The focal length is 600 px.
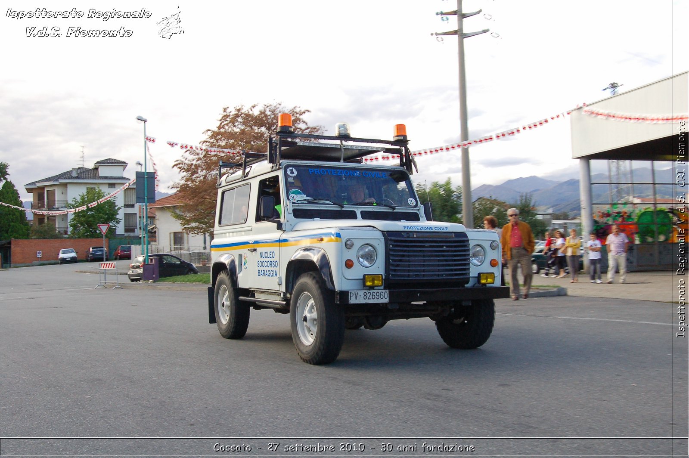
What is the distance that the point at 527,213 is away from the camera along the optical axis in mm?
27688

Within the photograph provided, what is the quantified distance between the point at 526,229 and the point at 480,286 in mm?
6449

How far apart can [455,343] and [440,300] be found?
1356 mm

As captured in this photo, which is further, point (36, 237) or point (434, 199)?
point (36, 237)

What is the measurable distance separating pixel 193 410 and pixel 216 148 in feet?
67.1

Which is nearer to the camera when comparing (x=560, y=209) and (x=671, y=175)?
(x=671, y=175)

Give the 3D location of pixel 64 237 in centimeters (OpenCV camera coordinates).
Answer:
(-3399, 102, 7281)

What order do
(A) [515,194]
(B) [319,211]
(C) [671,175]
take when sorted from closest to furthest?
(B) [319,211] < (C) [671,175] < (A) [515,194]

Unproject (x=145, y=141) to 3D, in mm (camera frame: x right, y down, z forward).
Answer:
(-9816, -4329, 29641)

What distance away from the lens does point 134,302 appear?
15.8 m

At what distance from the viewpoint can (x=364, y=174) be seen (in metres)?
7.86

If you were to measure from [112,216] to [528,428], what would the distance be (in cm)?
7364

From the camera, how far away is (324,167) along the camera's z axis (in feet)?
25.2

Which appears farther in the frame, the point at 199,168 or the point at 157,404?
the point at 199,168

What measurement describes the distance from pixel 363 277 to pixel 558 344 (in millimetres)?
3070

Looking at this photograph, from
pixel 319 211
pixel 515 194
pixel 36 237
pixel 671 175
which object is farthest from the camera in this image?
pixel 36 237

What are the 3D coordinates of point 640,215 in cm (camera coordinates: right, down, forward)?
(1037, -49, 2102)

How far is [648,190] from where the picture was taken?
69.9ft

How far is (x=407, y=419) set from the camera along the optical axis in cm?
448

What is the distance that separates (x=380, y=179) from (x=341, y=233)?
2158 millimetres

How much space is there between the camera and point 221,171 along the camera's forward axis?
31.9ft

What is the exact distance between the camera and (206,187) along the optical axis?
24.7m

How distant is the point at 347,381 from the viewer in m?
5.74
